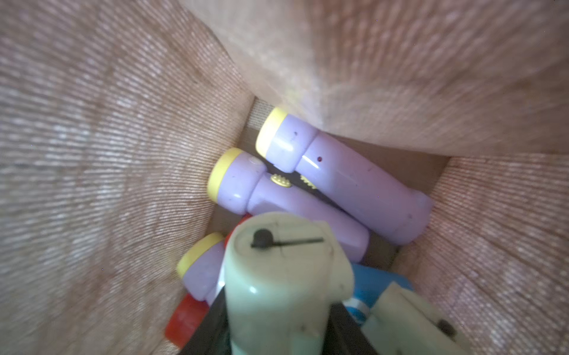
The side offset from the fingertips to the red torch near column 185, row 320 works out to 3 inches left.
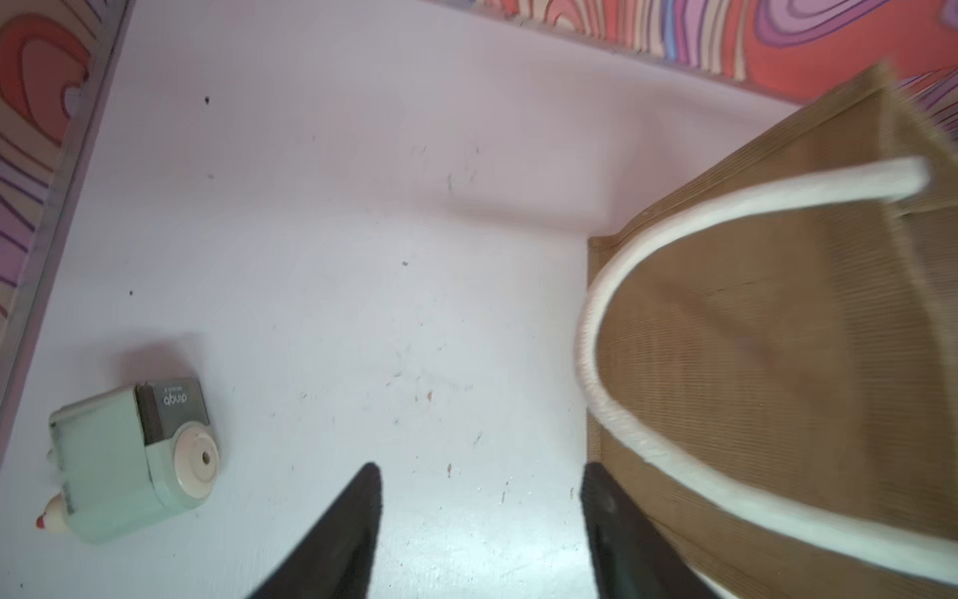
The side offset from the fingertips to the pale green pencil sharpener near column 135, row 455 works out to 8 inches left.
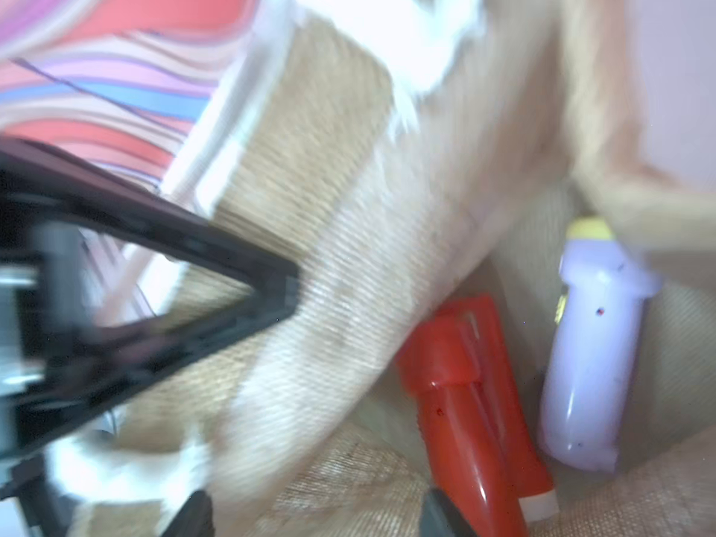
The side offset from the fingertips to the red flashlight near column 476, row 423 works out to 3 inches right.
